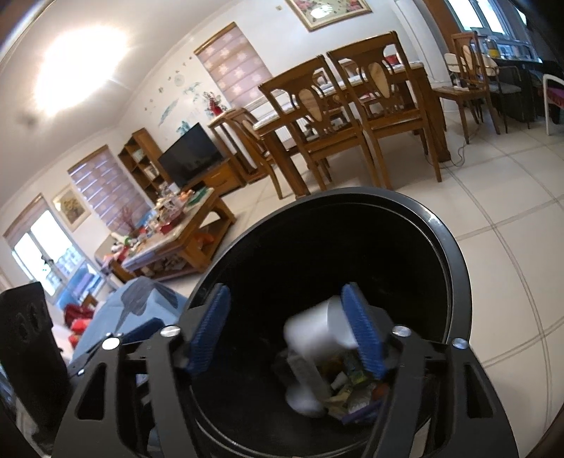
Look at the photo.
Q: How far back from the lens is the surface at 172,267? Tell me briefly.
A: Depth: 2.14 meters.
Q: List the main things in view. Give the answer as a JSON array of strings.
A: ["gripper with blue finger pads", "round black bin", "blurry white object", "dining table", "wooden chairs", "coffee table", "television", "wooden shelf", "window blinds", "framed pictures", "tiled floor"]
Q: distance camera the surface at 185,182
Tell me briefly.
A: Its depth is about 3.56 meters.
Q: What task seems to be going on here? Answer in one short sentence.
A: The gripper seems to be dropping a white object into a bin or picking it out.
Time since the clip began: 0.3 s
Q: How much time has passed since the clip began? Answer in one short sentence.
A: 0.3 seconds have passed since the clip began.
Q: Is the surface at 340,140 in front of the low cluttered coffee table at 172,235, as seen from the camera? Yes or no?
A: Yes
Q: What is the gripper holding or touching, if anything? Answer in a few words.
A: Possibly a blurry white object; contact is unclear.
